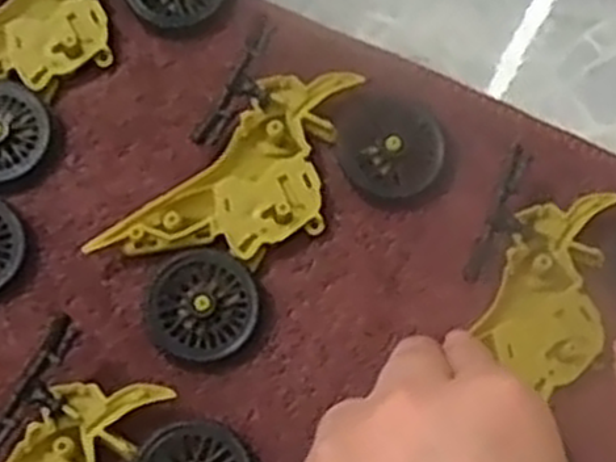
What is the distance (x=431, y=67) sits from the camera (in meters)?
0.374

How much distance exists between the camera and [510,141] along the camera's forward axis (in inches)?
13.87

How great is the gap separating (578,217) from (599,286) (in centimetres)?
2.5

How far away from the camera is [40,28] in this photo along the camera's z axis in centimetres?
37.1

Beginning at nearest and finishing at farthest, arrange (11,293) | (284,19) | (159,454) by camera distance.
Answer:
(159,454) → (11,293) → (284,19)

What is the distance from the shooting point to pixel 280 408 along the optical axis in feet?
1.045

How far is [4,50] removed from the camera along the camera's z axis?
368 mm

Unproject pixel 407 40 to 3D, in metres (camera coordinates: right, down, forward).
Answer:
(0.038, -0.071, 0.380)

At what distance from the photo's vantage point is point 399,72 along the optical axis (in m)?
0.364

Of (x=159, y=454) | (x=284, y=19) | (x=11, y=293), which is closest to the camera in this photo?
(x=159, y=454)

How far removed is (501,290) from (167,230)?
11.2 cm

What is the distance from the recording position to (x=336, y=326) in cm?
32.9

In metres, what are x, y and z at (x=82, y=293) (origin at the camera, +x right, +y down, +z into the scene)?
(-0.075, 0.021, 0.338)

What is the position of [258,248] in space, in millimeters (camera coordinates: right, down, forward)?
(-16, 6, 335)

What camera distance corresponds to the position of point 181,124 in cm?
36.1

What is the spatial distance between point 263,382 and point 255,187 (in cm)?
6.6

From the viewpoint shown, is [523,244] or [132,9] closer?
[523,244]

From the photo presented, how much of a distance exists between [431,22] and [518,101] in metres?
0.046

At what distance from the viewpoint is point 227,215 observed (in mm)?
338

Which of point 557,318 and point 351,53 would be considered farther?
point 351,53

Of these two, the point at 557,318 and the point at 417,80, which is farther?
the point at 417,80

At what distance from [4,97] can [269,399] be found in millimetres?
142

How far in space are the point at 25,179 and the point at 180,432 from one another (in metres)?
0.108
